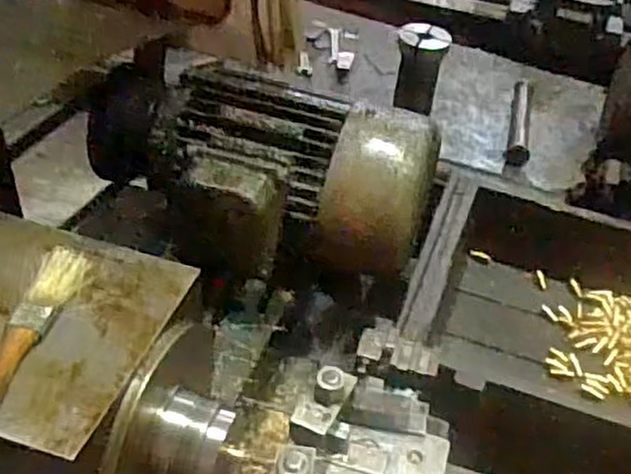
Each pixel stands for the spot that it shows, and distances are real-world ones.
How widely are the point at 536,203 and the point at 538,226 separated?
28 mm

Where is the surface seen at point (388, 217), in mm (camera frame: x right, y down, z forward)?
(70, -18, 698)

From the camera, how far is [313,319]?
0.89 metres

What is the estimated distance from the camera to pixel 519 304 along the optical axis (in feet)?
2.84

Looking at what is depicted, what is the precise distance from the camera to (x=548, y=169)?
932 mm

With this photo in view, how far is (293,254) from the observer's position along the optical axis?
0.88 metres

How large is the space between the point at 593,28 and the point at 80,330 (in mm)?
995

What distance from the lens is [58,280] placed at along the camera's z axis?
0.46 metres

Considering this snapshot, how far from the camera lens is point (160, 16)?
0.91 m

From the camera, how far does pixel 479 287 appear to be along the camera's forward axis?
881mm

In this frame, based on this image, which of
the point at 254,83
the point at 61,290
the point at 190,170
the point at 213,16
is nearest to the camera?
the point at 61,290

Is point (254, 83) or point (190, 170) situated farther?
point (254, 83)

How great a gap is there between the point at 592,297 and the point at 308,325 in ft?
1.14

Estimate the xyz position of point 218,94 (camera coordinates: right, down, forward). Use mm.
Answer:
(-97, -143, 749)

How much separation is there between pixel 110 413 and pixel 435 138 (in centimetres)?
44.6

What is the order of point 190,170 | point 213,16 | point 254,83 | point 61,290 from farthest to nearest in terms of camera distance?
point 213,16 → point 254,83 → point 190,170 → point 61,290

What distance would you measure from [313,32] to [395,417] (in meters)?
0.79

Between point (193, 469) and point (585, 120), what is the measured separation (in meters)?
0.81

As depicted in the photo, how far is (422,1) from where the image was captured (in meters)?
1.29

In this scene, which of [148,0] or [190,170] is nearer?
[190,170]

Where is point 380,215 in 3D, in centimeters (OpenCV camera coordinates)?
(6.2, -2.0, 69.8)

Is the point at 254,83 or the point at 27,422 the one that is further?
the point at 254,83

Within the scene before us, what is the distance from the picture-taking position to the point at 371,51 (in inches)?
44.48
